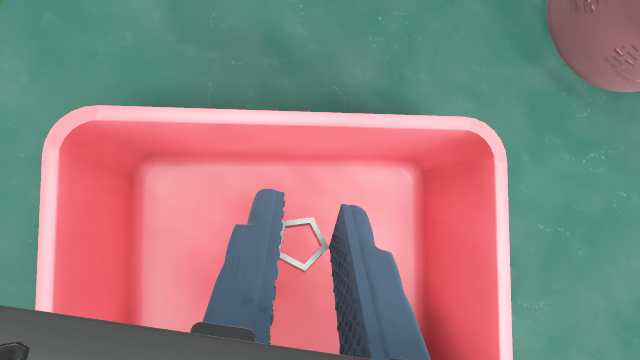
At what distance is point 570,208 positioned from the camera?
0.860 feet

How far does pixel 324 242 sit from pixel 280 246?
17 mm

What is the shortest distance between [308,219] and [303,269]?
2.0 centimetres

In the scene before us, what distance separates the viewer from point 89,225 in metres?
0.173

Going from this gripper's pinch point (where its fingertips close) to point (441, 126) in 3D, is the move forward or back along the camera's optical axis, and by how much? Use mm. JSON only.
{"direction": "forward", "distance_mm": 21}

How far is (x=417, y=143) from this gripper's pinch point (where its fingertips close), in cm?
8.0

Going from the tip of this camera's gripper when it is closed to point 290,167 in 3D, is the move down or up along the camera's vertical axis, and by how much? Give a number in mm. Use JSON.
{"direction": "up", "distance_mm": 23}

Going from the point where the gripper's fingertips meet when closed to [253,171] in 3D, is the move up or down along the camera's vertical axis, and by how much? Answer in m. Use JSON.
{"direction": "up", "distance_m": 0.020}

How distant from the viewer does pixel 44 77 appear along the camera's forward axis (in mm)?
223

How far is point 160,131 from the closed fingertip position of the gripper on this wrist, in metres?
0.077

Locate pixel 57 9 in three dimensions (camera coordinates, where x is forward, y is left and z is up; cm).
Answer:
(22.6, 15.2, 9.9)

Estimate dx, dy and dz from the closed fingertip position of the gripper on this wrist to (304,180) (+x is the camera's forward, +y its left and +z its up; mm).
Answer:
(85, 5, 15)

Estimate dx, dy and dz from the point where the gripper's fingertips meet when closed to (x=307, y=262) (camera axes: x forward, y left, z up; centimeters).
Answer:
(-0.3, 0.0, -1.6)

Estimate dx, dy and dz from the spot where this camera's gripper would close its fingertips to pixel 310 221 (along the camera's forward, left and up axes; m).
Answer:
(0.004, -0.001, -0.001)

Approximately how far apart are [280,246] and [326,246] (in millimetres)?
18

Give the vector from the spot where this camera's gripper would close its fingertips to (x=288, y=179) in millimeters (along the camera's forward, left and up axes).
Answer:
(84, 14, 16)

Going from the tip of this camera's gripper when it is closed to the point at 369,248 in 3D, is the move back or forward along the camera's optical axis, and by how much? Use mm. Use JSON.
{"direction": "back", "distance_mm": 31}

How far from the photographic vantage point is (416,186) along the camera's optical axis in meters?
0.245

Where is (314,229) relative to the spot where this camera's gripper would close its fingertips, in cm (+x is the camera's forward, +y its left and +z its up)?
(0.3, -0.3, -0.4)

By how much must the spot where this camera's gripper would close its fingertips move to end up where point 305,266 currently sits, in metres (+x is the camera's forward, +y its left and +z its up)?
(-0.003, 0.001, -0.018)
